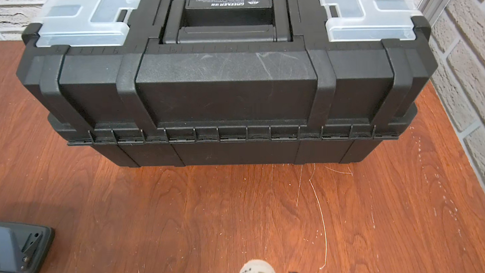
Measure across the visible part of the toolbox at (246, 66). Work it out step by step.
True span: about 38.5 cm
Edges: (18, 66), (437, 66)
Apparent span = 437 - 18 = 419 px
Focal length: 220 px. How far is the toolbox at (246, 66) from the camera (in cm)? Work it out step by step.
Distance from the camera = focal length * true span / apparent span = 220 * 38.5 / 419 = 20.2 cm
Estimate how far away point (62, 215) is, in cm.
31.7
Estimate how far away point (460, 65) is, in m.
0.401
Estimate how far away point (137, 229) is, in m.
0.307
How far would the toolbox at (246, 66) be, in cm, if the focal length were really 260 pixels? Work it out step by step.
Distance from the camera = focal length * true span / apparent span = 260 * 38.5 / 419 = 23.9 cm
